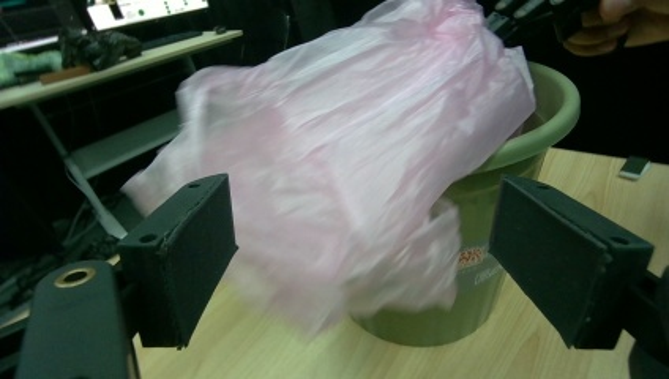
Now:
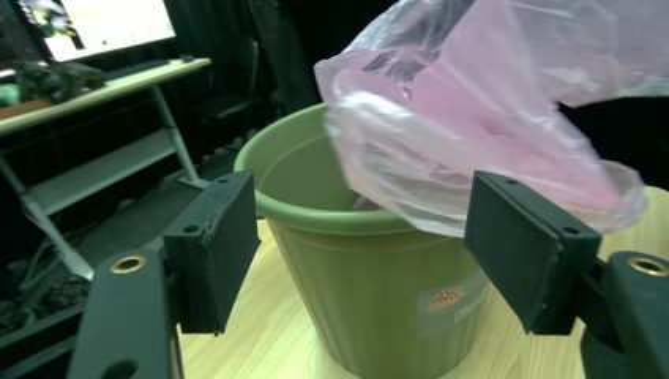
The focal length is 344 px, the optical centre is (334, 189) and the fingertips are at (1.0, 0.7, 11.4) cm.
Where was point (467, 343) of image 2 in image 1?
[486, 311]
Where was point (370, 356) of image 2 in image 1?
[386, 316]
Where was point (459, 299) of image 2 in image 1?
[481, 261]
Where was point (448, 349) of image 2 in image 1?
[466, 314]
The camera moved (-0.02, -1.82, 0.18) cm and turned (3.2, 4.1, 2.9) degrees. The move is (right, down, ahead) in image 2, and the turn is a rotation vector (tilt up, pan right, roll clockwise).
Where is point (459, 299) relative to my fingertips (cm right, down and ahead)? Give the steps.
Match in image 1: (481, 261)
Lens distortion: small
Corrected for the turn = (481, 261) rotated by (-3.2, -4.1, -2.9) degrees = (458, 272)
Parallax in y = 272 - 299 = -27 px
Pixels from centre = 272 - 189 = 83 px
Depth = (focal length * move down - pixels from centre * move ahead) / parallax = (344 * (-1.82) - 83 * 0.18) / (-27) = (-626.08 - 14.94) / (-27) = -641.02 / (-27) = 23.7 cm
Right of the camera = (x - centre x) * depth / focal length = (459 - 334) * 23.7 / 344 = 8.6 cm
Down from the camera = (y - centre y) * depth / focal length = (299 - 189) * 23.7 / 344 = 7.6 cm
From the fingertips = (right, down, depth) - fingertips = (8.6, 7.6, 23.7) - (1.0, 0.7, 11.4) = (7.6, 6.9, 12.3) cm
Is that point where the fingertips would close? no
